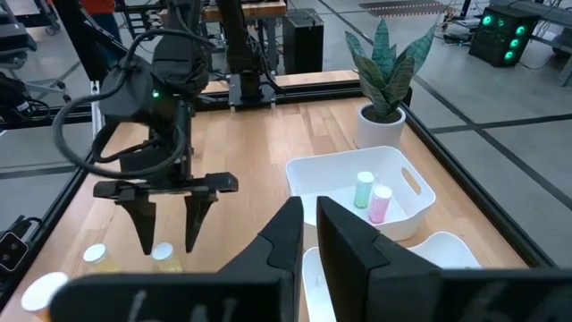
What do the fingertips have to move, sideways, up/down and forward/back, to reach the small bottle at (x=163, y=256)? Give it in inches. Round it. Digits only. Use signs: + is right and down and forward.
Answer: [-6, 7, 8]
